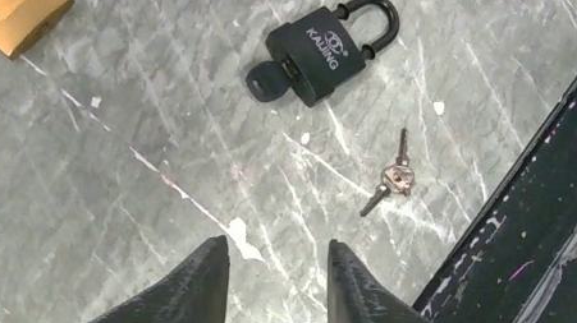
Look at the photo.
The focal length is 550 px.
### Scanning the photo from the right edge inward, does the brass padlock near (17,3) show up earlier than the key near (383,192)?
no

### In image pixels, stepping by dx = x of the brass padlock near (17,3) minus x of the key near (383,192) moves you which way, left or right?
left

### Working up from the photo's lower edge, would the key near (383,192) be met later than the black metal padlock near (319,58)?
no

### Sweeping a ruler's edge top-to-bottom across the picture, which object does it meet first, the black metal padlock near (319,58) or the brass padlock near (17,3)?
the brass padlock

